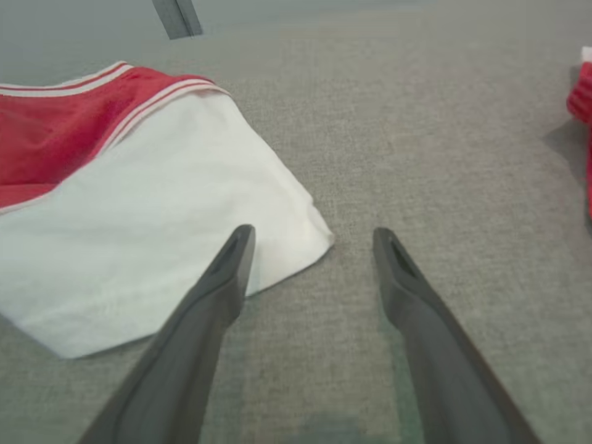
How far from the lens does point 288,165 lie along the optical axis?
0.140 metres

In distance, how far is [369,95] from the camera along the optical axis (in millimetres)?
165

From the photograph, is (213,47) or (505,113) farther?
(213,47)

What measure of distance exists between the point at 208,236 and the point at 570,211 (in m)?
0.138

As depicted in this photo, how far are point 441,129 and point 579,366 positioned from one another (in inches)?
4.17

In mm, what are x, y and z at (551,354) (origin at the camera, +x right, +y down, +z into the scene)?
(74, 39, 82)

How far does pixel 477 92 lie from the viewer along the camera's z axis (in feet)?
0.506

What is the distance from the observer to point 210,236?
118 millimetres

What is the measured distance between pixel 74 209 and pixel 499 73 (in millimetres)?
222

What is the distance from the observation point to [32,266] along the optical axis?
10.7cm

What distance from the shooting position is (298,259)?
0.361 ft

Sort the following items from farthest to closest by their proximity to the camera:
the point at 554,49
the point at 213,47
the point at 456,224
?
the point at 213,47 > the point at 554,49 > the point at 456,224

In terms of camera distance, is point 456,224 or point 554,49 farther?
point 554,49

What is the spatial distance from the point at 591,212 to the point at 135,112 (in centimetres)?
19.6

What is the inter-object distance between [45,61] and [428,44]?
27.45 inches

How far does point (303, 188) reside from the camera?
12.4 centimetres

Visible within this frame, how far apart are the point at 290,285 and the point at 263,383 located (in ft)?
0.102

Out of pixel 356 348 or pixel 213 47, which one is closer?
pixel 356 348

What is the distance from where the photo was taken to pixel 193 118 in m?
0.149

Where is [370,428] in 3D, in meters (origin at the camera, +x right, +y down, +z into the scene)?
(0.020, 0.056, 0.080)

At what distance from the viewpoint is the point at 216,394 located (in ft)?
0.296

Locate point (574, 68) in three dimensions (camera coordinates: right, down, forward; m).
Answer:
(0.160, -0.089, 0.158)

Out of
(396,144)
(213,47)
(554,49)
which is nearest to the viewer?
(396,144)
